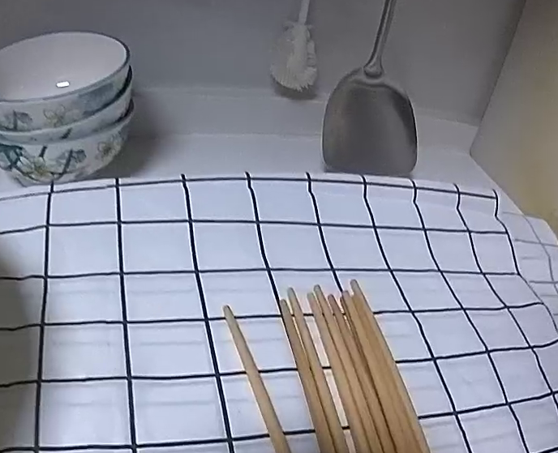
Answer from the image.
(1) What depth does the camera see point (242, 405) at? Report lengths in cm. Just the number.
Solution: 24.3
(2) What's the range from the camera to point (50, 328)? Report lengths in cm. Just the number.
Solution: 25.0
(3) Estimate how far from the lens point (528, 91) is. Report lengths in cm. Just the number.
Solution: 48.4
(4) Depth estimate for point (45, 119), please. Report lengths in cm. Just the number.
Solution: 29.0
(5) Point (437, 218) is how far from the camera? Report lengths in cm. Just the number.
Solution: 40.6
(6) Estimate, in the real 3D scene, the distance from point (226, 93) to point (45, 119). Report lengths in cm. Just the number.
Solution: 20.0
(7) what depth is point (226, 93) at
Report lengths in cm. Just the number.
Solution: 45.5
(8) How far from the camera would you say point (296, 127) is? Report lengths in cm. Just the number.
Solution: 49.1
